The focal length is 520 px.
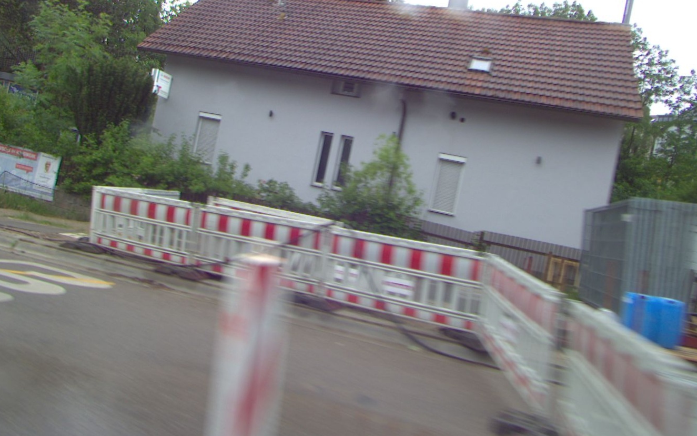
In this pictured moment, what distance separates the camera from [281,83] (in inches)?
588

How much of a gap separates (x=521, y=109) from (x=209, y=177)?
8.13m

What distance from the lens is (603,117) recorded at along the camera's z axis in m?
12.3

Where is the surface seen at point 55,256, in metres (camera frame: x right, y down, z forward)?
(-4.92, 0.61, 8.53)

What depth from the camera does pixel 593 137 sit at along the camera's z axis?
42.4 feet

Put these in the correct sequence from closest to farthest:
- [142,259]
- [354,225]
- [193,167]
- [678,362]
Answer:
[678,362]
[142,259]
[354,225]
[193,167]

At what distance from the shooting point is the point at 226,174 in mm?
13708

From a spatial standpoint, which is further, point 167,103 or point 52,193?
point 167,103

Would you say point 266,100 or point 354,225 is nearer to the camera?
point 354,225

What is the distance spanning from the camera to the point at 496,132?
13.5m

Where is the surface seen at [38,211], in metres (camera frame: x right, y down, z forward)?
(-8.25, -0.17, 13.42)

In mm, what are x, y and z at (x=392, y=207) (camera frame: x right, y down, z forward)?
(1048, -259, 12611)

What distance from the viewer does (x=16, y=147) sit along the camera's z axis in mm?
13886

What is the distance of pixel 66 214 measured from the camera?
13.5m

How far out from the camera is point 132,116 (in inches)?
555

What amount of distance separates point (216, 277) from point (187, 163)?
6236 mm

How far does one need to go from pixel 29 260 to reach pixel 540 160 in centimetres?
1128

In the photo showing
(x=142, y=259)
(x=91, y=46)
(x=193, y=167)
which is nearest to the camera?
(x=142, y=259)

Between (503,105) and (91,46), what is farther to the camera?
(91,46)

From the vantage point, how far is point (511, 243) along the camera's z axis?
1213 cm

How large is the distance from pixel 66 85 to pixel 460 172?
1114 centimetres

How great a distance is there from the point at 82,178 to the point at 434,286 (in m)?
10.2

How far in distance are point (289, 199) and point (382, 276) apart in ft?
19.6
